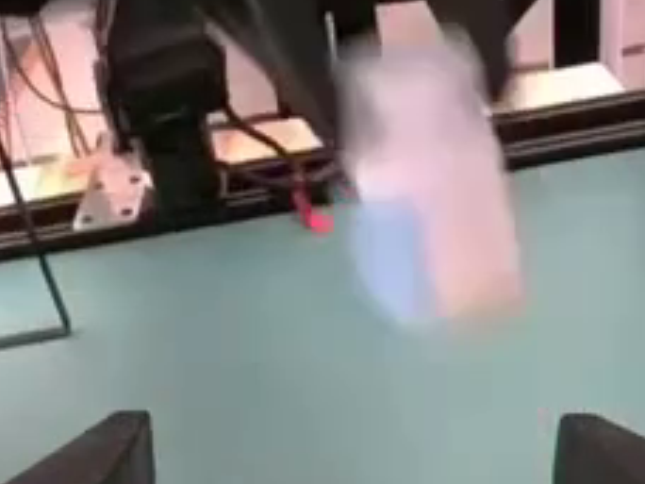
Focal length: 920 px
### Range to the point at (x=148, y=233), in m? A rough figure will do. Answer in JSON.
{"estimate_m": 0.68}

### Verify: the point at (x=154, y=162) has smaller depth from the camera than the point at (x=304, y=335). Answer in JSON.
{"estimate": false}

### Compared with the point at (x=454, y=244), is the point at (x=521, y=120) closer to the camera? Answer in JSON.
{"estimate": false}

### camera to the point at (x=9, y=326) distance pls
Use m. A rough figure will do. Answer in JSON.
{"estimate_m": 0.61}

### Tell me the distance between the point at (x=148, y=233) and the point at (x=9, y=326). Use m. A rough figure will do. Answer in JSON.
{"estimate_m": 0.13}

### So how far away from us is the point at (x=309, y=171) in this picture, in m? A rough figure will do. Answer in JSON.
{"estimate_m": 0.70}

